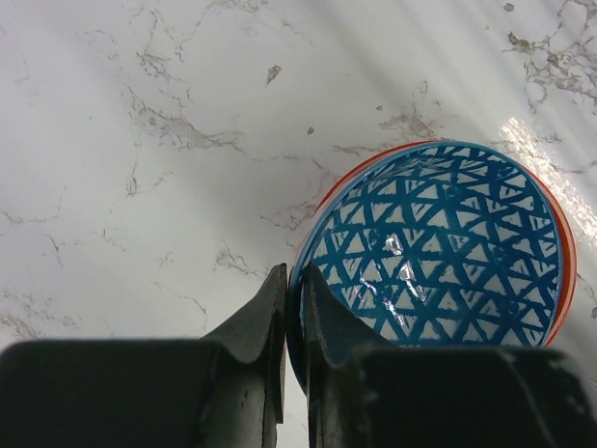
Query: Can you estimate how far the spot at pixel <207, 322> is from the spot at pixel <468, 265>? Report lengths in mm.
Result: Around 162 millimeters.
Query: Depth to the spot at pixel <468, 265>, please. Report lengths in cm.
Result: Looks like 18.0 centimeters.
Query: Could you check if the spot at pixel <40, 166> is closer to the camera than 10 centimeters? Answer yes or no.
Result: no
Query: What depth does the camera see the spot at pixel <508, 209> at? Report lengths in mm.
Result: That's 161 millimeters.
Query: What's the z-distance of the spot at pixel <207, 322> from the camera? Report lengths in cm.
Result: The camera is 24.7 centimeters from the spot at pixel <207, 322>.
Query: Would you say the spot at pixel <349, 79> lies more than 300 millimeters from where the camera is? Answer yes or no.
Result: no
